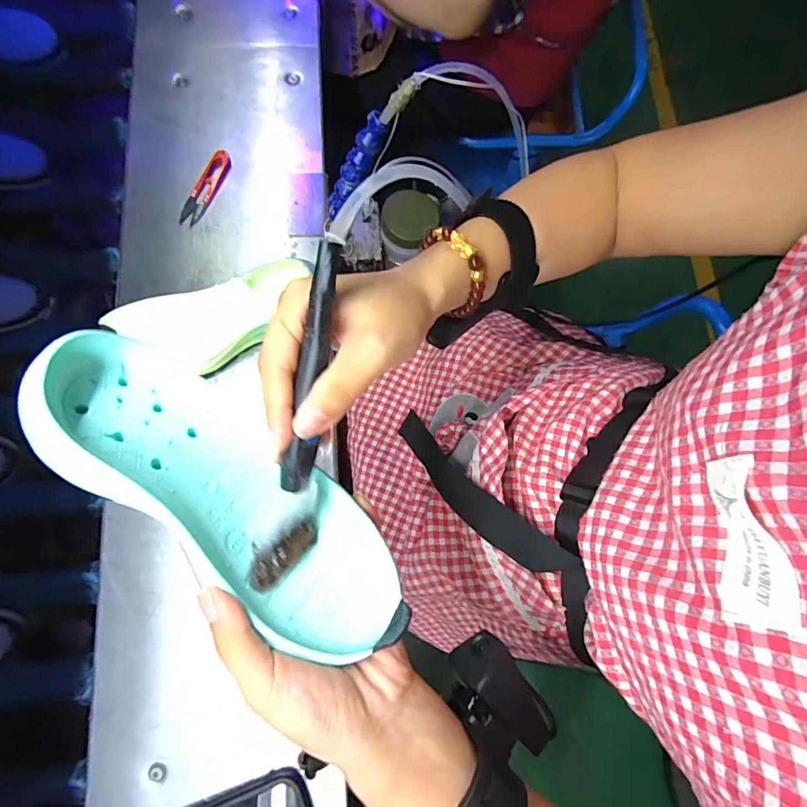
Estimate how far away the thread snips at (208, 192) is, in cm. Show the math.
Endpoints: (225, 150), (181, 224)
Actual size: about 10.3 cm
Size in the image = sqrt((225 - 181)^2 + (224 - 150)^2) = 86 px
Focal length: about 440 px
Distance from the camera = focal length * actual size / size in the image = 440 * 10.3 / 86 = 52.7 cm
